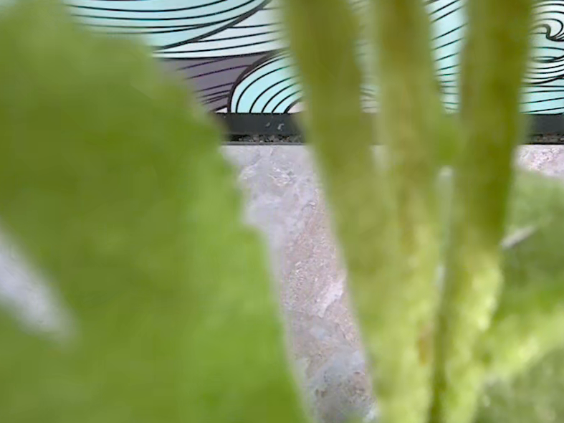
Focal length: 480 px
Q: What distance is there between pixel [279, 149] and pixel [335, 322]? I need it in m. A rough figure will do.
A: 0.15m
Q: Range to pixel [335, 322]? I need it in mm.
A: 381mm
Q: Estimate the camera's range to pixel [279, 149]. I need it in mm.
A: 435mm
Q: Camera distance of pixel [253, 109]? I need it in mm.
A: 464mm
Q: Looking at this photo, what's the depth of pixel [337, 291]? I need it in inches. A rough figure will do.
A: 15in
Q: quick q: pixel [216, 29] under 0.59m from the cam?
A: yep
